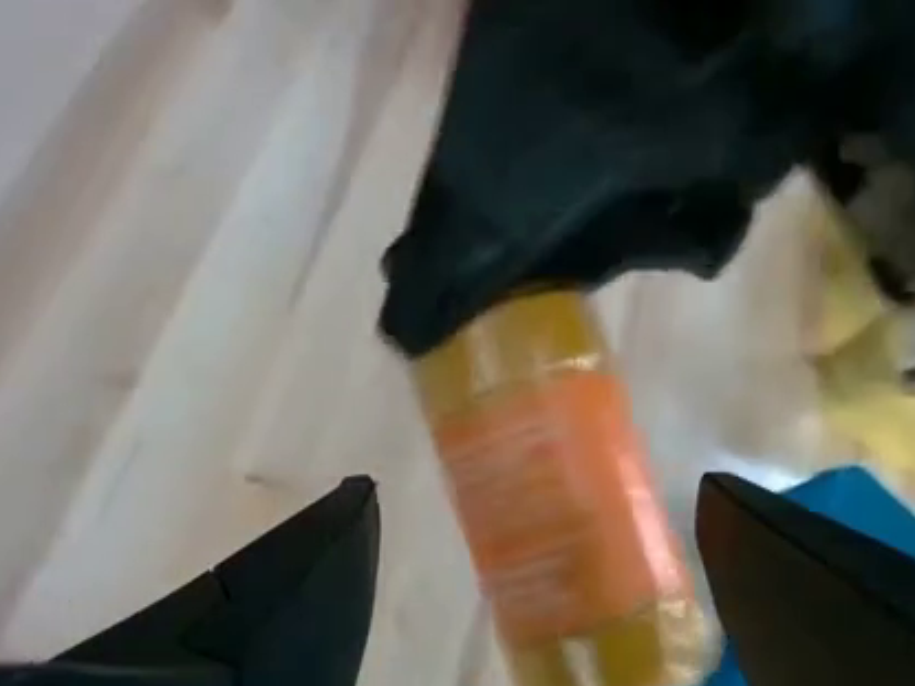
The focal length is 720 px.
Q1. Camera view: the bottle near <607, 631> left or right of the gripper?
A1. Right.

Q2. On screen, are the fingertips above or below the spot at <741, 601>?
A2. Above.

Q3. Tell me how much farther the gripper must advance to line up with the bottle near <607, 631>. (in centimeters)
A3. Approximately 2.6 centimeters.

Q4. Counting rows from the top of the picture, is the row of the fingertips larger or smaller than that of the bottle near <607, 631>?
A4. Smaller.

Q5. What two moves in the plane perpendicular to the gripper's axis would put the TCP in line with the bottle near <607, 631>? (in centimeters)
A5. Right by 1.4 centimeters / down by 4.3 centimeters.

